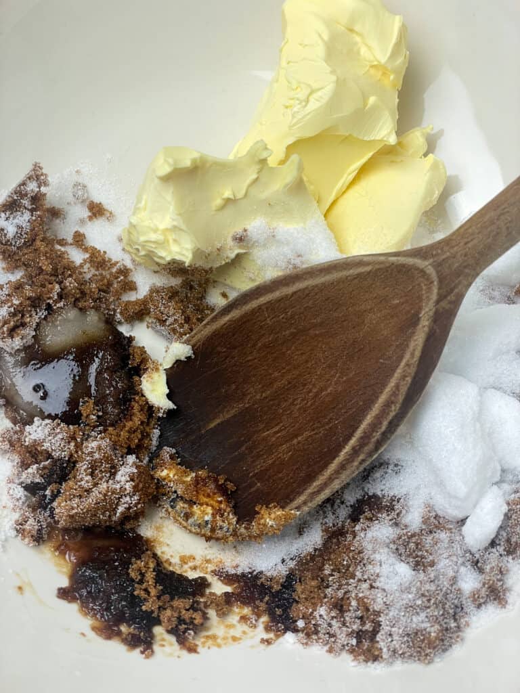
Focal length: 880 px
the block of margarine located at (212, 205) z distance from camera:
24 centimetres.
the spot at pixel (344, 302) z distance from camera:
23 centimetres.
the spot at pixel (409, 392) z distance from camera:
23 centimetres.
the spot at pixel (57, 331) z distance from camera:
25 centimetres.
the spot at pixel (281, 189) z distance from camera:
24 centimetres.
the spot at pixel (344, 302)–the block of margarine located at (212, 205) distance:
4 centimetres.
